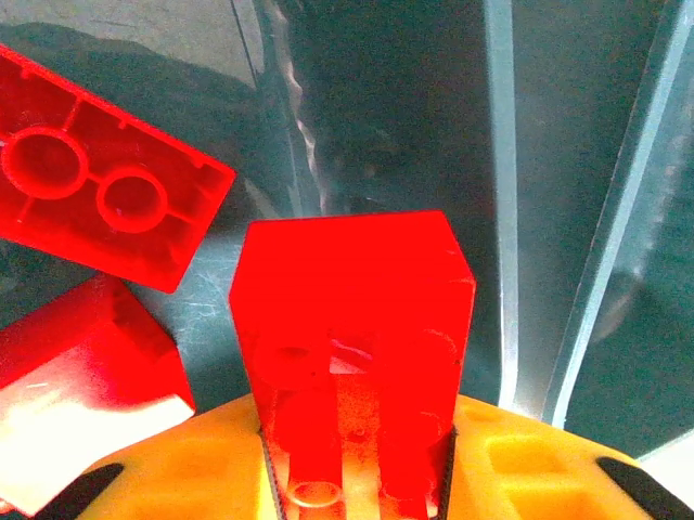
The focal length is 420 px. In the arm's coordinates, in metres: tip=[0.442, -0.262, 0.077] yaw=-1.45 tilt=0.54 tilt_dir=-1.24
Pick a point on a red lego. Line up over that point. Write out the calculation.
Red lego: at (352, 314)
Spot straight below the gripper: (358, 415)
Offset right in the picture ≈ -0.014 m
Offset up in the picture ≈ 0.038 m
Picture right, in the arm's axes = (cos(yaw), sin(yaw)) = (cos(-1.45), sin(-1.45)) = (0.121, -0.993)
Picture up, in the arm's axes = (-sin(yaw), cos(yaw)) = (0.993, 0.121)
Move = offset right · picture right + offset up · picture up = -0.014 · (0.121, -0.993) + 0.038 · (0.993, 0.121) = (0.036, 0.018) m
Target = tip + move = (0.442, -0.262) + (0.036, 0.018) = (0.478, -0.244) m
Distance to move = √(0.036² + 0.018²) = 0.040 m
Lined up already (within 0.02 m)? 0.040 ≥ 0.02, so no
